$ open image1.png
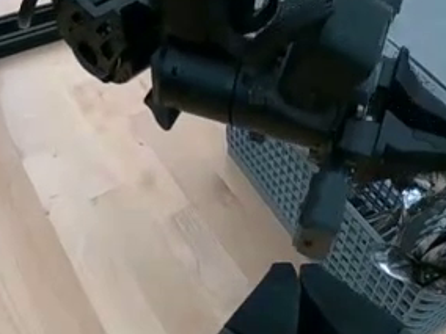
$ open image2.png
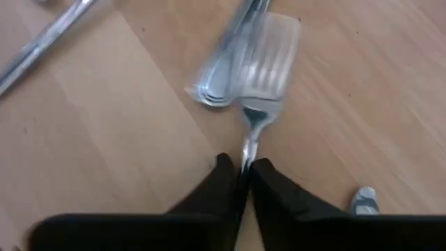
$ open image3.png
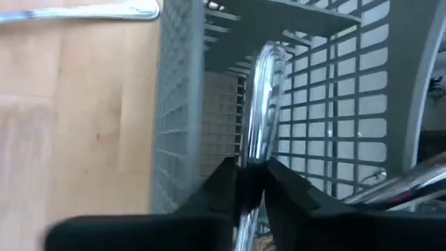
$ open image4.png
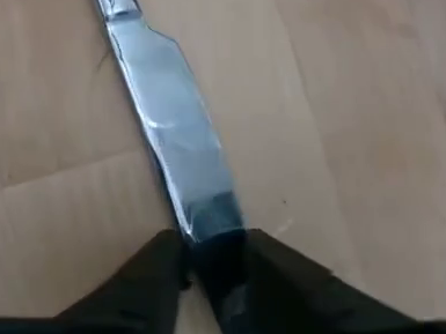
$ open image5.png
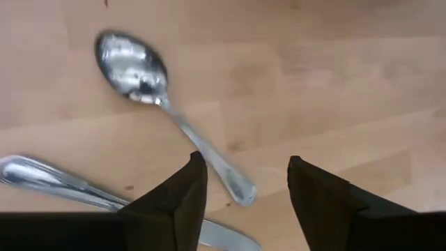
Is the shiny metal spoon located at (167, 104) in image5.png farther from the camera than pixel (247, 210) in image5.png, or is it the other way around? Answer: Pixel (247, 210) in image5.png.
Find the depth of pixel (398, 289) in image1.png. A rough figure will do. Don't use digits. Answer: Thirty-seven centimetres.
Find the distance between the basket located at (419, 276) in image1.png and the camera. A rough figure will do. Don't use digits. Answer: Thirty-five centimetres.
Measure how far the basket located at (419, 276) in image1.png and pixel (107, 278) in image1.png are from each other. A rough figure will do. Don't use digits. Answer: Thirty centimetres.
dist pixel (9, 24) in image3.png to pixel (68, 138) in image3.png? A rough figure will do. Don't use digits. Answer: Nine centimetres.
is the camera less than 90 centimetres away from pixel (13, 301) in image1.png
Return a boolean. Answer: True
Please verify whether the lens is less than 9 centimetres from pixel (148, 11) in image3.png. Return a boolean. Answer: False
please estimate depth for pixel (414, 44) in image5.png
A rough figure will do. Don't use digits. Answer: Twenty-nine centimetres.
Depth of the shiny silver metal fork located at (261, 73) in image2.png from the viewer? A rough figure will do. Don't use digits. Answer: Nine centimetres.
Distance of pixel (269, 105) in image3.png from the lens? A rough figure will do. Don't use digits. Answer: Nine centimetres.
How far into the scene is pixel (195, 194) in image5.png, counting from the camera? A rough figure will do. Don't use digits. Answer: Eight centimetres.
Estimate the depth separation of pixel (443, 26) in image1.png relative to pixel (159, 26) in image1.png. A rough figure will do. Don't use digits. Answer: Two hundred two centimetres.
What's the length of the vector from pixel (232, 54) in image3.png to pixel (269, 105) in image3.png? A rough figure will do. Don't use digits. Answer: Nine centimetres.
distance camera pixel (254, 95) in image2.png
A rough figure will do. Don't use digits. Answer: Nine centimetres.
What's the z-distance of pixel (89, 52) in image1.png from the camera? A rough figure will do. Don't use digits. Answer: Thirty-four centimetres.
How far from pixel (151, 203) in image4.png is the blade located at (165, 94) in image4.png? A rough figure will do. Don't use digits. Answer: Three centimetres.
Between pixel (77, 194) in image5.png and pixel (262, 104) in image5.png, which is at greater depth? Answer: Pixel (262, 104) in image5.png.
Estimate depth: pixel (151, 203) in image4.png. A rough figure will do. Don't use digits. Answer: Nine centimetres.
